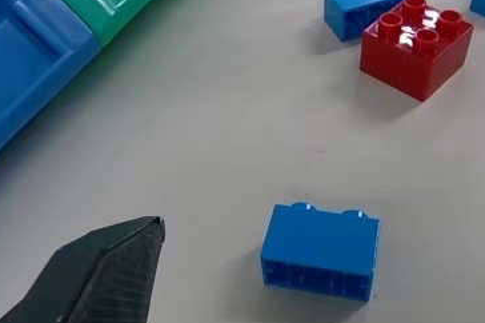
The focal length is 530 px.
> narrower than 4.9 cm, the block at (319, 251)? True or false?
true
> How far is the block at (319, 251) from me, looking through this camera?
14.7 cm
